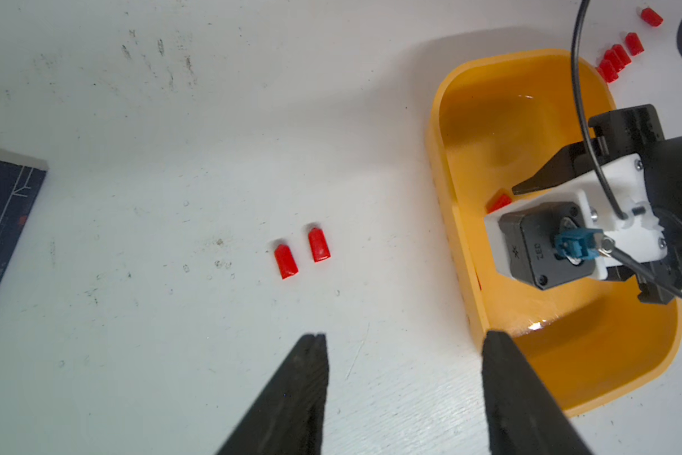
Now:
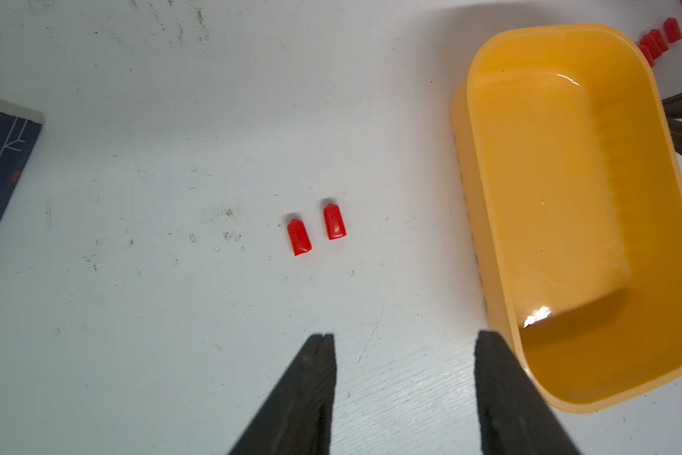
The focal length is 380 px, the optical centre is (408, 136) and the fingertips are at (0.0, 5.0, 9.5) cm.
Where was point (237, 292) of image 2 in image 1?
[229, 317]
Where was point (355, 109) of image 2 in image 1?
[335, 138]
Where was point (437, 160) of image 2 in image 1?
[414, 182]
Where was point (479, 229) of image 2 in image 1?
[456, 247]
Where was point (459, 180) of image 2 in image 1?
[436, 200]
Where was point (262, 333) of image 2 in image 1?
[253, 355]
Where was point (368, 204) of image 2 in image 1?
[350, 226]
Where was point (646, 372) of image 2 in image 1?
[625, 374]
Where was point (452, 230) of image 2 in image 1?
[431, 248]
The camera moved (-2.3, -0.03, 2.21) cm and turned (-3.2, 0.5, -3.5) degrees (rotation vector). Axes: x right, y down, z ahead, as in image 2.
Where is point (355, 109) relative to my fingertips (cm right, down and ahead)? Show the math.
Same point in image 1: (335, 138)
Lens distortion: small
Without the rotation = (335, 138) rotated by (3.2, -0.5, 3.5) degrees = (332, 112)
Parallax in x = 332 − 355 = -23 px
Pixels from centre = 332 − 408 = -76 px
Depth = (focal length × move right − pixels from centre × move ahead) ÷ parallax = (380 × (-2.3) − (-76) × 2.21) ÷ (-23) = (-874 − (-167.96)) ÷ (-23) = -706.04 ÷ (-23) = 30.7 cm
Right of the camera ≈ -4.3 cm
Down from the camera ≈ -2.0 cm
Offset = (right, down, depth) − fingertips = (-4.3, -2.0, 30.7) − (0.0, 5.0, 9.5) = (-4.3, -7.0, 21.2) cm
Between the fingers? no
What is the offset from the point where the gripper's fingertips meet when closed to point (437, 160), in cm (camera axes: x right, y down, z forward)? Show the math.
Same point in image 1: (414, 182)
Lens distortion: small
Without the rotation = (414, 182) rotated by (3.2, -0.5, 3.5) degrees = (409, 161)
Parallax in x = 409 − 437 = -28 px
Pixels from centre = 409 − 408 = 1 px
Depth = (focal length × move right − pixels from centre × move ahead) ÷ parallax = (380 × (-2.3) − 1 × 2.21) ÷ (-28) = (-874 − 2.21) ÷ (-28) = -876.21 ÷ (-28) = 31.3 cm
Right of the camera = (x − centre x) × depth ÷ focal length = (437 − 408) × 31.3 ÷ 380 = 2.4 cm
Down from the camera = (y − centre y) × depth ÷ focal length = (160 − 136) × 31.3 ÷ 380 = 2.0 cm
Offset = (right, down, depth) − fingertips = (2.4, 2.0, 31.3) − (0.0, 5.0, 9.5) = (2.4, -3.0, 21.8) cm
Between the fingers? no
